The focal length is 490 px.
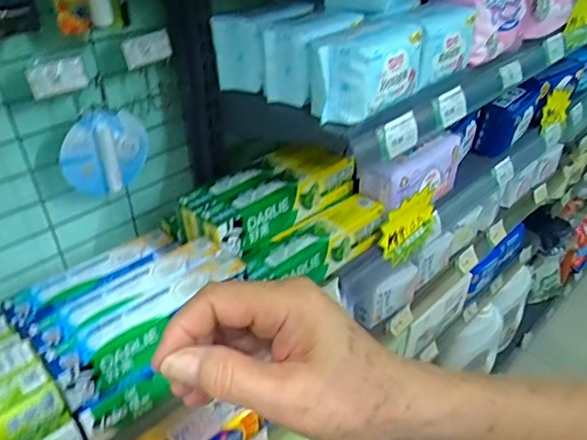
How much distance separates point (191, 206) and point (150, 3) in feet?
0.91

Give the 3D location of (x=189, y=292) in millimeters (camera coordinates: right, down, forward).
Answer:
(-103, 71, 487)

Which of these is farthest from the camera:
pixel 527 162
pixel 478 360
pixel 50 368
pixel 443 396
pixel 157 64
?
pixel 478 360

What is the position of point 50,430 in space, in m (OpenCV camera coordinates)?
(-0.200, 0.173, 0.404)

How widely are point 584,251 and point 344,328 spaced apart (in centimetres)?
198.0

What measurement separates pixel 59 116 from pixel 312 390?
485 mm

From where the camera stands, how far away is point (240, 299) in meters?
0.24

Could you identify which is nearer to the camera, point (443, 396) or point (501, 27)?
point (443, 396)

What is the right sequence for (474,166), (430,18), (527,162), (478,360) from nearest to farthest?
(430,18) < (474,166) < (527,162) < (478,360)

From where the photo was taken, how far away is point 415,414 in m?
0.25

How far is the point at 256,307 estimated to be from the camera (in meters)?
0.24

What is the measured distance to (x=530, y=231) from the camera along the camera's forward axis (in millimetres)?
1320

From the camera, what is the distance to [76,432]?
0.42m

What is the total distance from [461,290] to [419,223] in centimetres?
41.1

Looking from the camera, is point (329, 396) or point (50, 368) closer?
point (329, 396)

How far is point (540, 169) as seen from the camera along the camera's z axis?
1.15 m

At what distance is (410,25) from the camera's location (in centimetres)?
56.6

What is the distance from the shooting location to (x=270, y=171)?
0.65m

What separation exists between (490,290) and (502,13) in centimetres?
74.7

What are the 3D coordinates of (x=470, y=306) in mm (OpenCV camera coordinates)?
(419, 206, 1161)

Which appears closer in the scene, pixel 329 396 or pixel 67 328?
pixel 329 396

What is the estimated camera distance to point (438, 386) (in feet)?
0.87

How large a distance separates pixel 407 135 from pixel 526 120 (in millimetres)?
434
